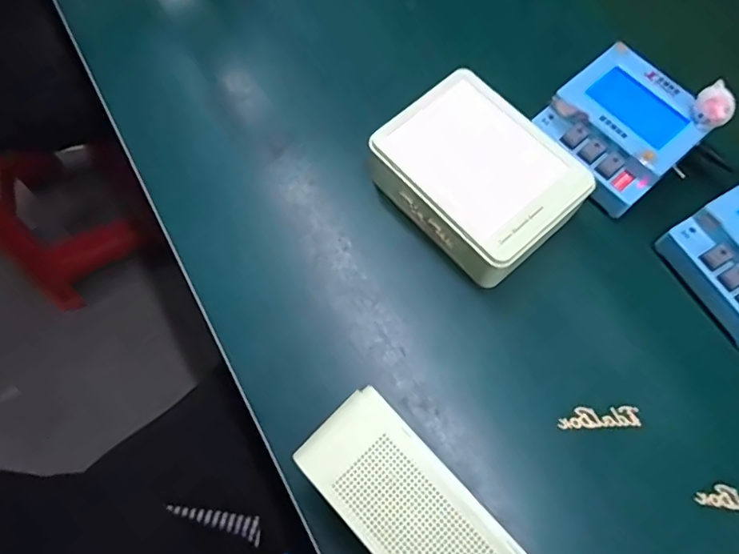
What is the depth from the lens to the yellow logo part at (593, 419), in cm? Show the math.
Edges: (557, 421), (640, 419)
Real size across the view ≈ 5.7 cm
Apparent size = sqrt((640 - 557)^2 + (421 - 419)^2) = 83 px
Focal length ≈ 540 px
Depth = focal length * real size / apparent size = 540 * 5.7 / 83 = 37.1 cm
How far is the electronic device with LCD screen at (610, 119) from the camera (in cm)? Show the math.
Edges: (591, 197), (694, 102)
Real size across the view ≈ 11.0 cm
Apparent size = sqrt((694 - 591)^2 + (197 - 102)^2) = 140 px
Depth = focal length * real size / apparent size = 540 * 11.0 / 140 = 42.4 cm
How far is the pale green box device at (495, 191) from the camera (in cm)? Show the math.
Edges: (406, 107), (545, 242)
Real size across the view ≈ 14.8 cm
Apparent size = sqrt((545 - 406)^2 + (242 - 107)^2) = 194 px
Depth = focal length * real size / apparent size = 540 * 14.8 / 194 = 41.2 cm
